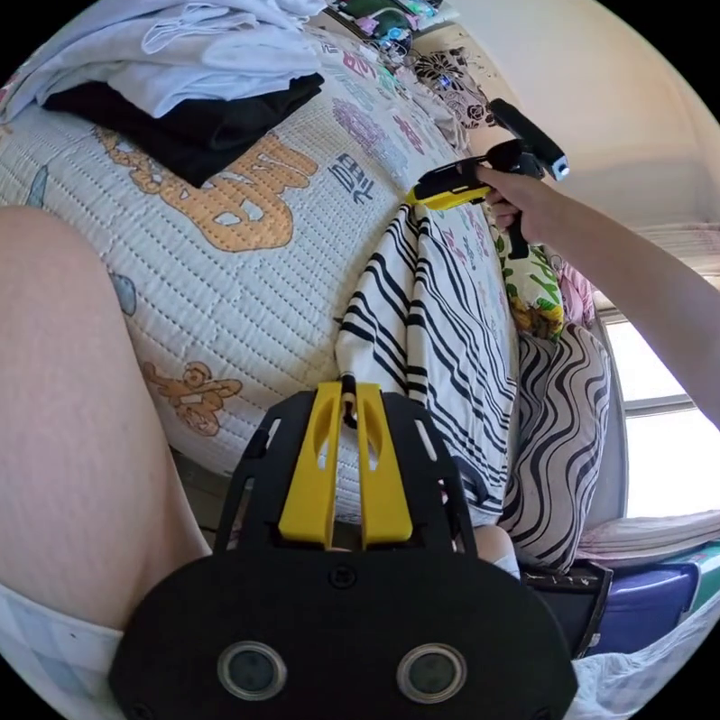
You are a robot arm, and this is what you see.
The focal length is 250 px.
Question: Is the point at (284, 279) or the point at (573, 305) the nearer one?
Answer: the point at (284, 279)

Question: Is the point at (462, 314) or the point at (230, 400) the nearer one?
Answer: the point at (230, 400)

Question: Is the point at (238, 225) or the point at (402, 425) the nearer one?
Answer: the point at (402, 425)

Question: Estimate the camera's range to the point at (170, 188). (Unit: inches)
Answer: ~4.2 in

